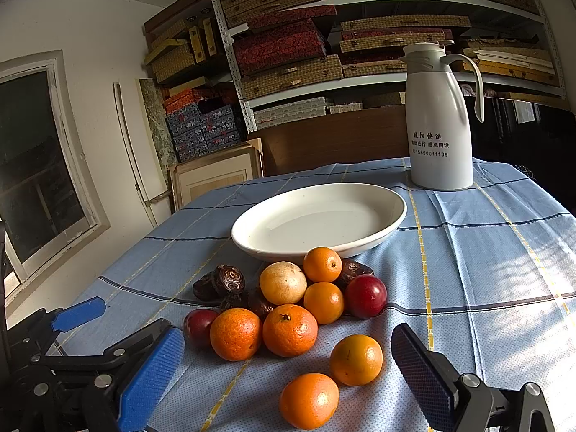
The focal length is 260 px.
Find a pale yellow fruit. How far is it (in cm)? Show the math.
Location: (283, 283)
Edges: (259, 285), (306, 281)
Size in pixels = sqrt((306 - 259)^2 + (285 - 281)^2) = 47 px
Physical size: about 4.2 cm
Depth = focal length * physical size / size in pixels = 260 * 4.2 / 47 = 23.2 cm
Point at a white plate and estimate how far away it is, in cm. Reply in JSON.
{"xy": [348, 219], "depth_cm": 39.4}
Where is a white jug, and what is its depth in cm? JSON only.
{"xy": [438, 129], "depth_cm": 37.4}
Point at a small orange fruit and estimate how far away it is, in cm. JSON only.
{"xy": [308, 400], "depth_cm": 13.7}
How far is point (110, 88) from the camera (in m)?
1.026
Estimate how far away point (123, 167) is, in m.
1.231
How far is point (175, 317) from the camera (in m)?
0.286
